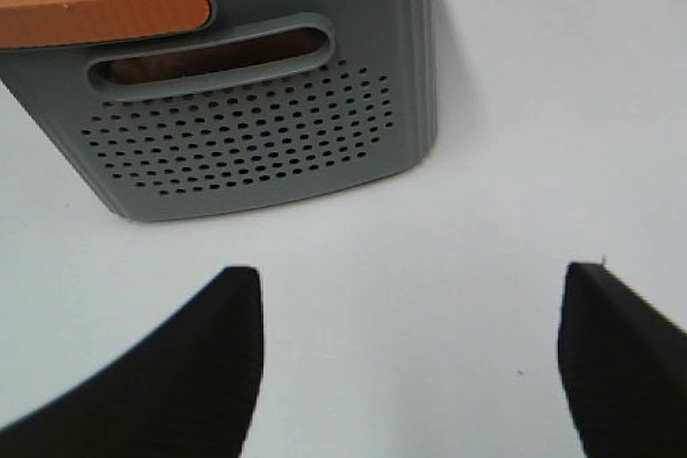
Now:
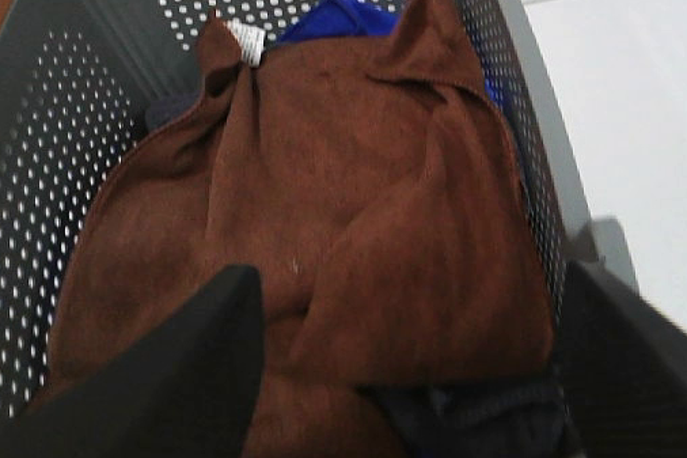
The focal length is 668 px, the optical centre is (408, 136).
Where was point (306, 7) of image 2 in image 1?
out of view
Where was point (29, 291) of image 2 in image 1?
hidden
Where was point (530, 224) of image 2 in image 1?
out of view
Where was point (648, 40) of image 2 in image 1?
out of view
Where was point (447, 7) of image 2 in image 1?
out of view
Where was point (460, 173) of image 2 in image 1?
out of view
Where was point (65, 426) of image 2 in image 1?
on the gripper
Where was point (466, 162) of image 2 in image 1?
out of view
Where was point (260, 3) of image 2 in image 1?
out of view
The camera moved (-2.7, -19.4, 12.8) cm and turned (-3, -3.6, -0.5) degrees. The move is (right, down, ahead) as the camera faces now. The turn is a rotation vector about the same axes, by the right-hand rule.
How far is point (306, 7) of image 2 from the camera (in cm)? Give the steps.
Match in image 1: out of view, so can't triangulate
Estimated depth ≈ 49.2 cm
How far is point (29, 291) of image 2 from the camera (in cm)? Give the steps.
Match in image 1: hidden, so can't triangulate
Estimated depth ≈ 33.7 cm
